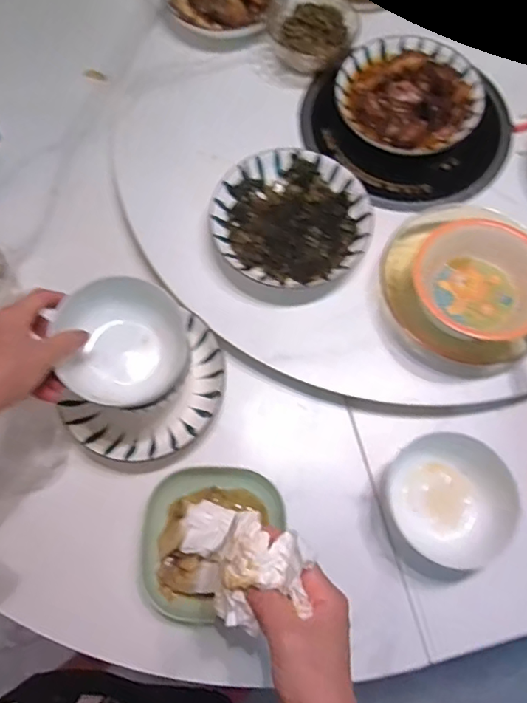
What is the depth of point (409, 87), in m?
0.63
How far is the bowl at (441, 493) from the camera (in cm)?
53.6
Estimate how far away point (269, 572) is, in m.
0.37
